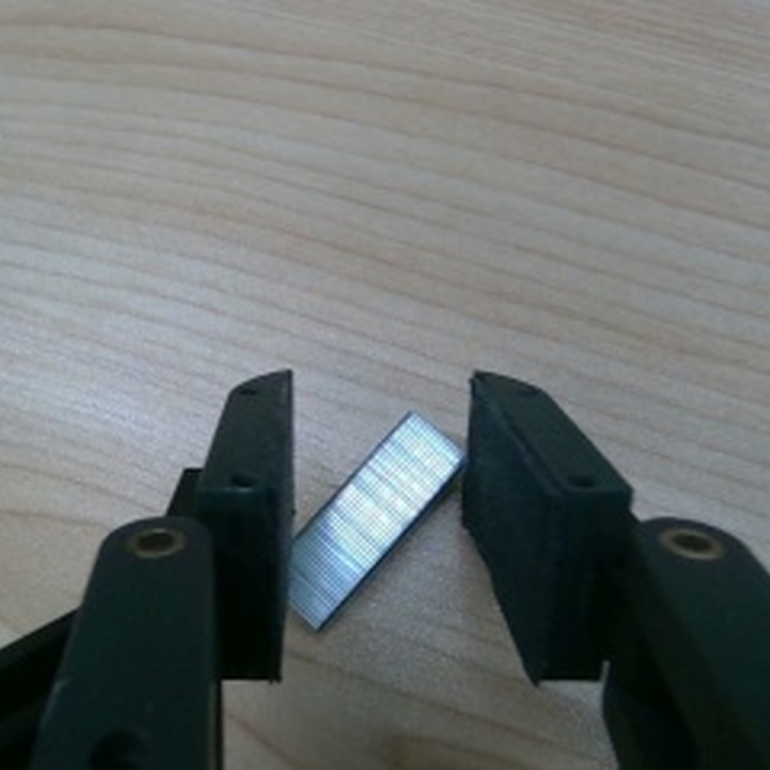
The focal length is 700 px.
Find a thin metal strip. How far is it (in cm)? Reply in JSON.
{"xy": [344, 540], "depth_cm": 10.6}
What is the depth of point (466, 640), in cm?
10.6
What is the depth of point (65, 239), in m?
0.143
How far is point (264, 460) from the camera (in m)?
0.075
